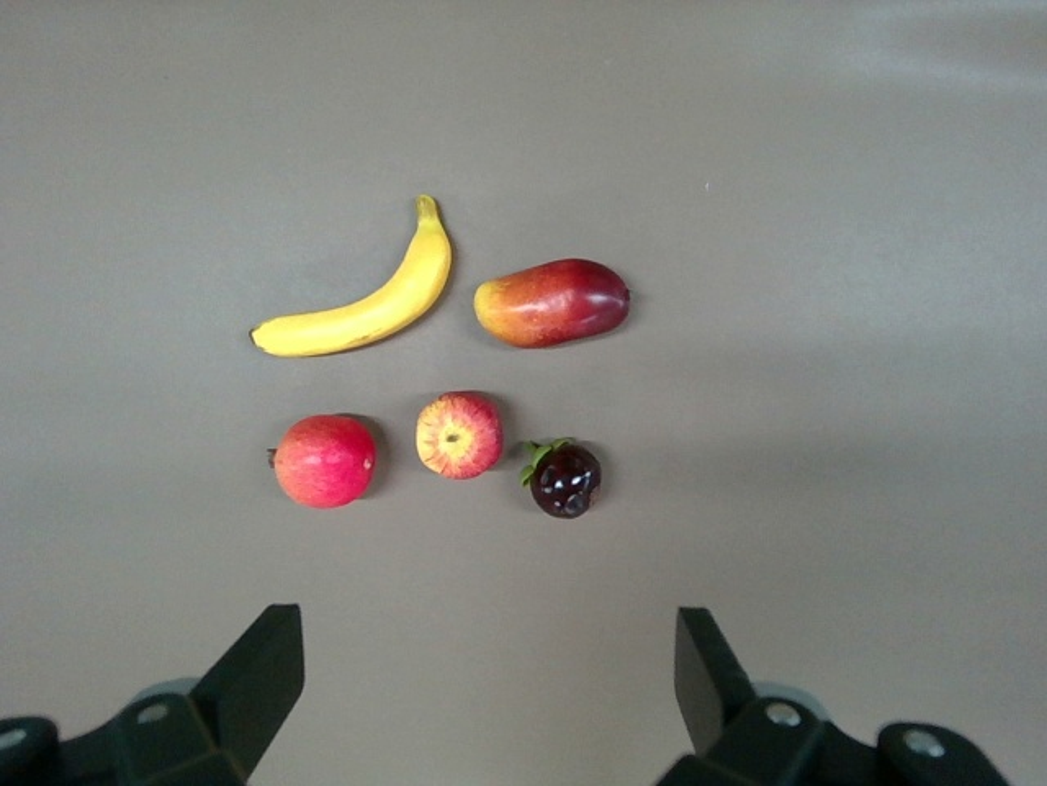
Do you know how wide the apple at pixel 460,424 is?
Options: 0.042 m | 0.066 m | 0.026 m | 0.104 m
0.066 m
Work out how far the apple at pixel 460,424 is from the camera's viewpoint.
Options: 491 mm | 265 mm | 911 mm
491 mm
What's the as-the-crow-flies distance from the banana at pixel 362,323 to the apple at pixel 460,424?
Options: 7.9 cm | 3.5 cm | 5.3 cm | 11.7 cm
11.7 cm
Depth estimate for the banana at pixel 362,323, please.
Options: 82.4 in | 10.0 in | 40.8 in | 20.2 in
20.2 in
